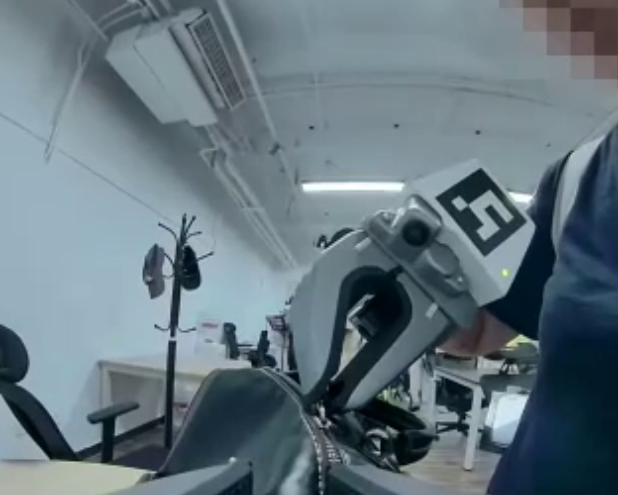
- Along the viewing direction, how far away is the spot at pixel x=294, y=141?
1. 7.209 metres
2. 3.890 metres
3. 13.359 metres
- 2
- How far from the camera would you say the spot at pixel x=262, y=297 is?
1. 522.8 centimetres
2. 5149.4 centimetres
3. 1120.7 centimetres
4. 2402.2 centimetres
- 1
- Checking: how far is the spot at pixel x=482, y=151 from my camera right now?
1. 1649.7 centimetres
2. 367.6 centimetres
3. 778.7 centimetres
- 2
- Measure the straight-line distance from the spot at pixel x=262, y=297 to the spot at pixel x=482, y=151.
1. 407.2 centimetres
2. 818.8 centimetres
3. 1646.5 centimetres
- 1
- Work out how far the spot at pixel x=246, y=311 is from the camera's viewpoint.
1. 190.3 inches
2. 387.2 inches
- 1
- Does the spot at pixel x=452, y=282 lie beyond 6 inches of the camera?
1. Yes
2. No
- 1
